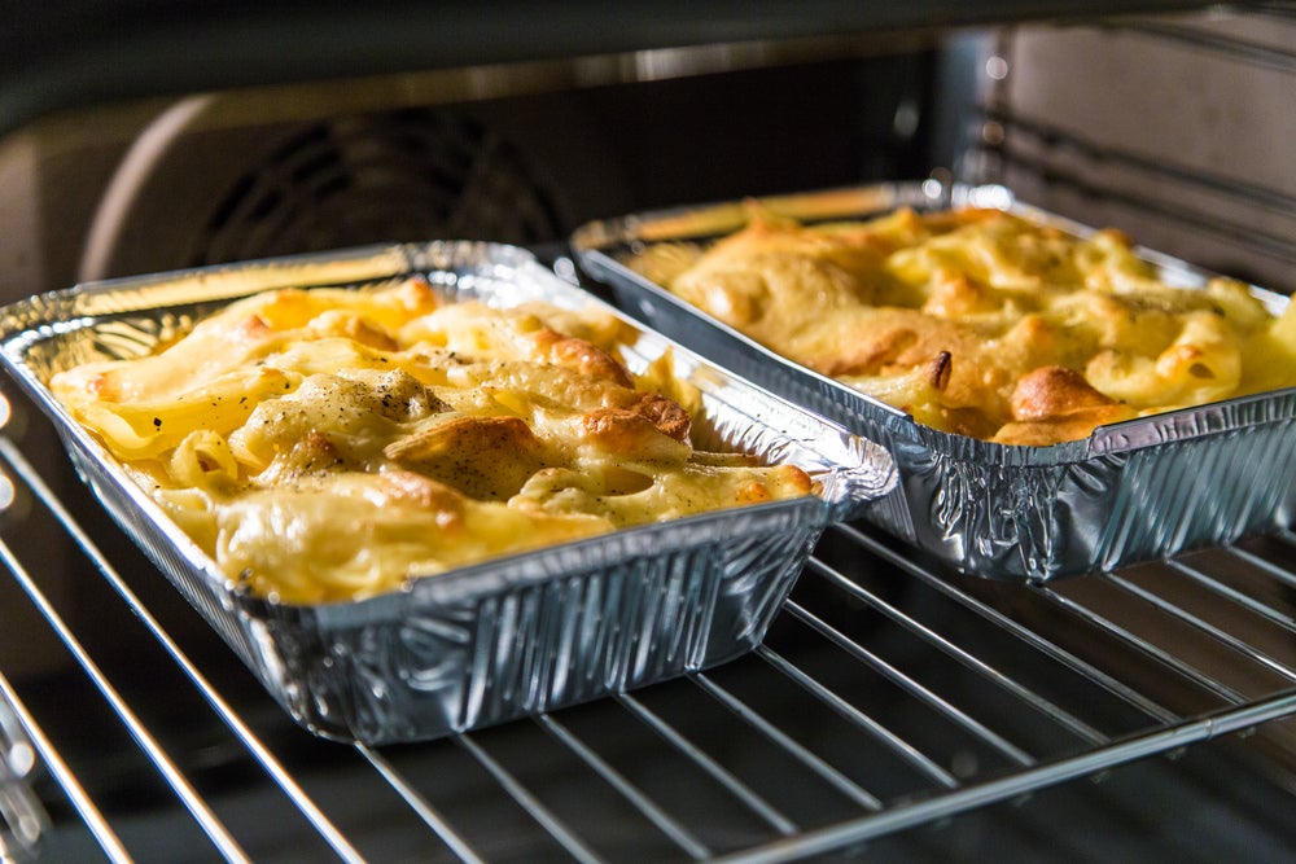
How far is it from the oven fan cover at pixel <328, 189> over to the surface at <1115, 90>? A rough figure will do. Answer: approx. 31 centimetres
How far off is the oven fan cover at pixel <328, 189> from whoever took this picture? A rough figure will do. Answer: approx. 87 centimetres
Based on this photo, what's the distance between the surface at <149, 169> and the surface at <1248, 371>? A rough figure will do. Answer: approx. 39 centimetres
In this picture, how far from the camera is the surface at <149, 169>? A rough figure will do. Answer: approx. 83 centimetres
